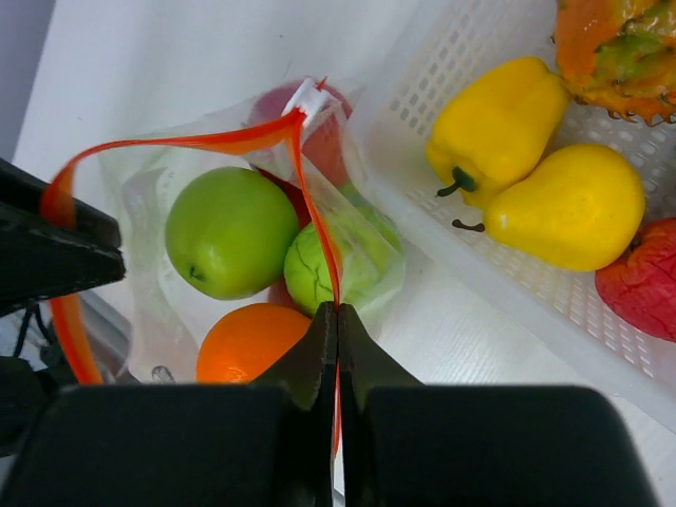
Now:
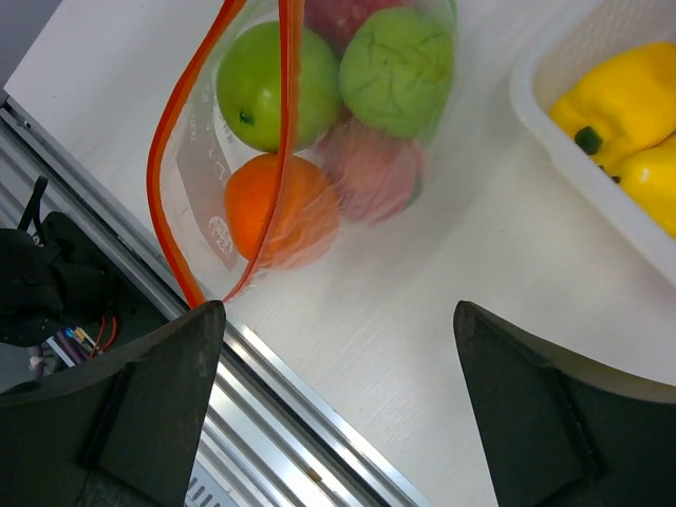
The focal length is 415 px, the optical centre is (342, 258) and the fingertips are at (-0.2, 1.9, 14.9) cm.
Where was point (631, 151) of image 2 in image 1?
[498, 189]
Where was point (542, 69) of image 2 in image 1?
[380, 131]
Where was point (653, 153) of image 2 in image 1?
[513, 192]
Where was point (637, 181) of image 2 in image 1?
[499, 227]
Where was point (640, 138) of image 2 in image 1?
[501, 177]
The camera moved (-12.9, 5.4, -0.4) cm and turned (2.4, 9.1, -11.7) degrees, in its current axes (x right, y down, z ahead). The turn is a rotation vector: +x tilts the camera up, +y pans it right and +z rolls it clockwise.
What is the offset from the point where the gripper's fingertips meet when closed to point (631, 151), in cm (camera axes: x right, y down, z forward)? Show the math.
Match in image 1: (498, 189)
Lens distortion: small
Corrected for the turn = (498, 189) rotated by (-2.4, -9.1, 11.7) degrees = (435, 234)
Shift in x = 435 - 631 = -196 px
Pixels from centre = 435 - 342 = 93 px
Depth = (focal length * move right - pixels from centre * move ahead) / shift = (415 * (-12.9) - 93 * (-0.4)) / (-196) = (-5353.5 - (-37.2)) / (-196) = -5316.3 / (-196) = 27.1 cm
Right of the camera ~ 19.1 cm
Down from the camera ~ -7.1 cm
From the fingertips = (right, down, depth) - fingertips = (19.1, -7.1, 27.1) - (-0.2, 1.9, 14.9) = (19.3, -9.0, 12.2) cm
Between the fingers? no
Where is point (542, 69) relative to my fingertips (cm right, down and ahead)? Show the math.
Match in image 1: (380, 131)
Lens distortion: small
Corrected for the turn = (380, 131) rotated by (-2.4, -9.1, 11.7) degrees = (337, 154)
Shift in x = 337 - 542 = -205 px
Pixels from centre = 337 - 342 = -5 px
Depth = (focal length * move right - pixels from centre * move ahead) / shift = (415 * (-12.9) - (-5) * (-0.4)) / (-205) = (-5353.5 - 2) / (-205) = -5355.5 / (-205) = 26.1 cm
Right of the camera ~ 12.8 cm
Down from the camera ~ -12.0 cm
From the fingertips = (right, down, depth) - fingertips = (12.8, -12.0, 26.1) - (-0.2, 1.9, 14.9) = (13.0, -13.9, 11.2) cm
Between the fingers? no
